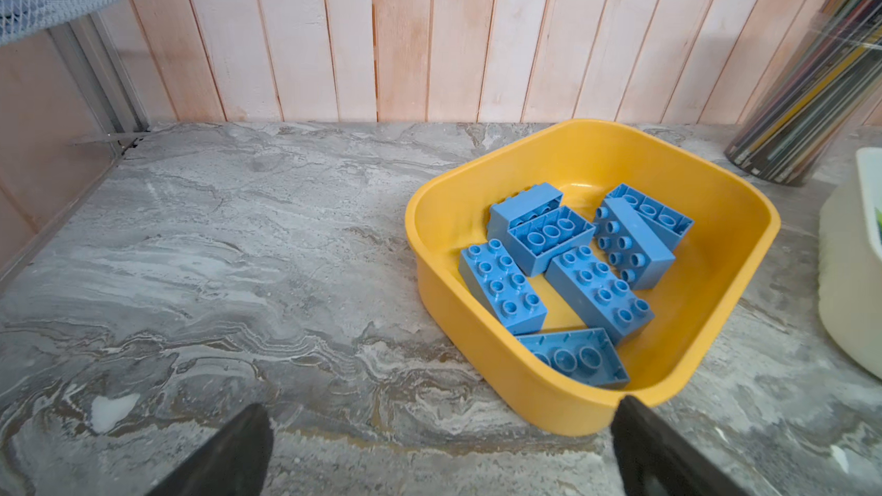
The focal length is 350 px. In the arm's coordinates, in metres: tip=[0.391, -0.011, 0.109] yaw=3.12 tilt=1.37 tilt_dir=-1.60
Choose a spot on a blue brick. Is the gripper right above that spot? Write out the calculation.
Blue brick: pixel (577, 353)
Where the gripper would land: below the image
Error right in the image ≈ 0.089 m
Error up in the image ≈ 0.075 m
Image right, in the arm's axes = (cos(yaw), sin(yaw)) = (cos(3.12), sin(3.12)) = (-1.000, 0.022)
Image up, in the arm's axes = (-sin(yaw), cos(yaw)) = (-0.022, -1.000)
Move = error right × image right + error up × image up = 0.089 × (-1.000, 0.022) + 0.075 × (-0.022, -1.000) = (-0.091, -0.073) m
New position = tip + move = (0.391, -0.011) + (-0.091, -0.073) = (0.300, -0.084) m
Distance to move = √((-0.091)² + (-0.073)²) = 0.117 m
Lined up (within 0.02 m)? 0.117 ≥ 0.02, so no
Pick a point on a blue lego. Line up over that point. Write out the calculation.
Blue lego: pixel (498, 283)
Where the gripper would land: below the image
Error right in the image ≈ 0.044 m
Error up in the image ≈ 0.110 m
Image right, in the arm's axes = (cos(yaw), sin(yaw)) = (cos(3.12), sin(3.12)) = (-1.000, 0.022)
Image up, in the arm's axes = (-sin(yaw), cos(yaw)) = (-0.022, -1.000)
Move = error right × image right + error up × image up = 0.044 × (-1.000, 0.022) + 0.110 × (-0.022, -1.000) = (-0.046, -0.109) m
New position = tip + move = (0.391, -0.011) + (-0.046, -0.109) = (0.345, -0.120) m
Distance to move = √((-0.046)² + (-0.109)²) = 0.118 m
Lined up before moving (within 0.02 m)? 0.118 ≥ 0.02, so no
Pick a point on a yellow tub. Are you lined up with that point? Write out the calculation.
Yellow tub: pixel (588, 155)
Where the gripper would land: below the image
Error right in the image ≈ 0.149 m
Error up in the image ≈ 0.252 m
Image right, in the arm's axes = (cos(yaw), sin(yaw)) = (cos(3.12), sin(3.12)) = (-1.000, 0.022)
Image up, in the arm's axes = (-sin(yaw), cos(yaw)) = (-0.022, -1.000)
Move = error right × image right + error up × image up = 0.149 × (-1.000, 0.022) + 0.252 × (-0.022, -1.000) = (-0.155, -0.249) m
New position = tip + move = (0.391, -0.011) + (-0.155, -0.249) = (0.236, -0.260) m
Distance to move = √((-0.155)² + (-0.249)²) = 0.293 m
Lined up (within 0.02 m)? 0.293 ≥ 0.02, so no
